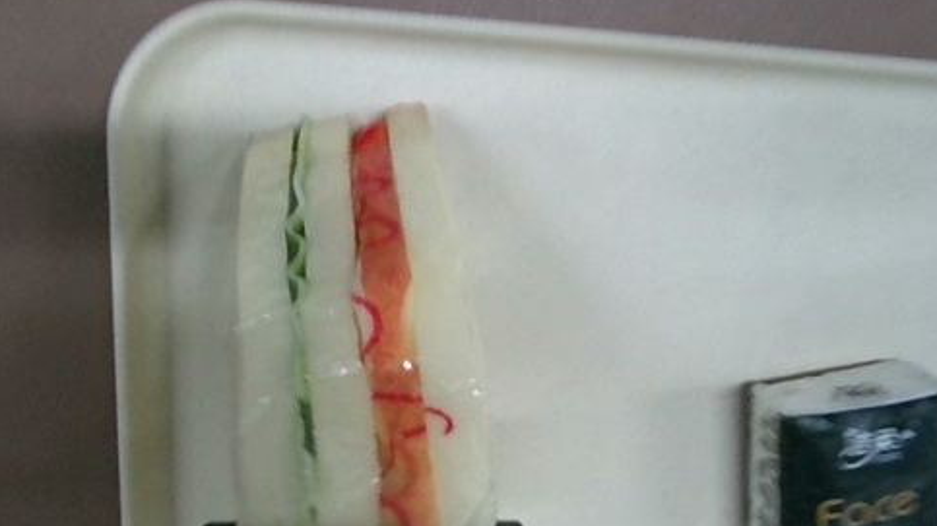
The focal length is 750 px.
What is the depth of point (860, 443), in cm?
22.1
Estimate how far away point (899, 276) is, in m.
0.239
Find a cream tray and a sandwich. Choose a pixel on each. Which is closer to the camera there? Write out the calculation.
Cream tray: pixel (654, 216), depth: about 22.4 cm
Sandwich: pixel (359, 429), depth: about 13.0 cm
Comparison: 13.0 < 22.4
Closer to the camera: sandwich
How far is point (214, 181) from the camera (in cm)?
20.3
